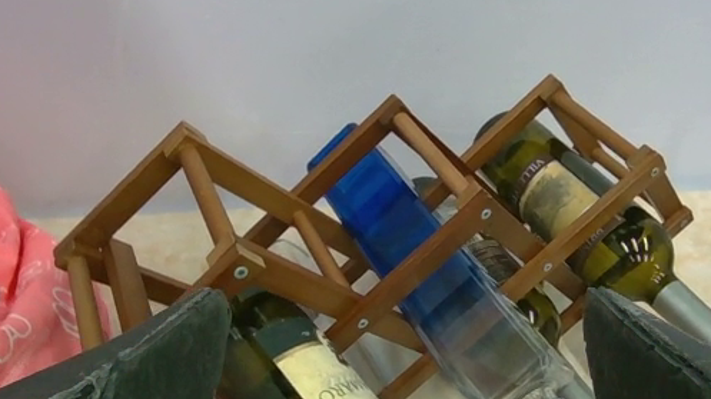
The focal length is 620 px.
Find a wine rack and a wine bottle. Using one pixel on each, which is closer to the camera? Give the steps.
Wine rack: pixel (96, 256), depth ≈ 40.2 cm
Wine bottle: pixel (618, 260), depth ≈ 47.1 cm
Comparison: 40.2 < 47.1
Answer: wine rack
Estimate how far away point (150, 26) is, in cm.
57.6
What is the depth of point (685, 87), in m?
0.780
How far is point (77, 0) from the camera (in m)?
0.546
